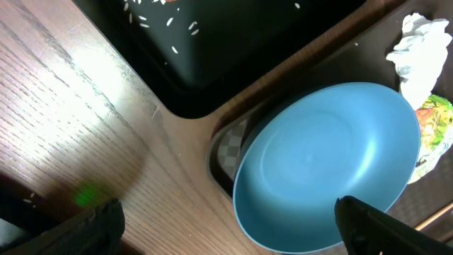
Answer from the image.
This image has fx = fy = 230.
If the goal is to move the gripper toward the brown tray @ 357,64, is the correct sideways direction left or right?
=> right
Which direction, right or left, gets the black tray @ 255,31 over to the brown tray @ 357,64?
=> right
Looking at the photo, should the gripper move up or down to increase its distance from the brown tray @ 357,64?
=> down
